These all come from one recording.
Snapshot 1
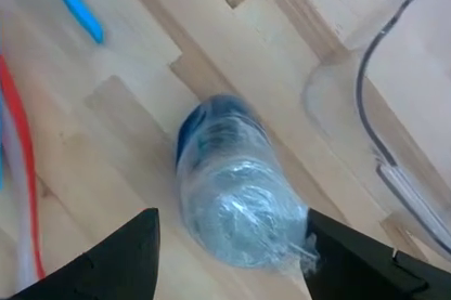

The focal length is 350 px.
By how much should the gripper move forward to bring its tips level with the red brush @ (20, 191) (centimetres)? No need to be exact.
13 centimetres
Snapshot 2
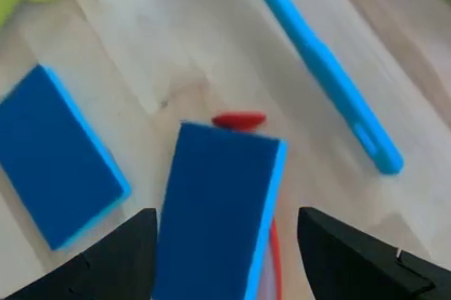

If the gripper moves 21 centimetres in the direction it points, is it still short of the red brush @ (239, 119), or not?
No
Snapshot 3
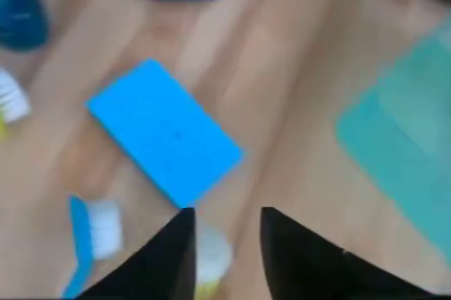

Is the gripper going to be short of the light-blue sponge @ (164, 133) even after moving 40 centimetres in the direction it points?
No
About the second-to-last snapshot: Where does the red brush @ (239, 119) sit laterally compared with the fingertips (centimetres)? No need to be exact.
Right: 1 centimetre
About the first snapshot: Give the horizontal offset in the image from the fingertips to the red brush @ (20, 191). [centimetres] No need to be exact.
Left: 14 centimetres
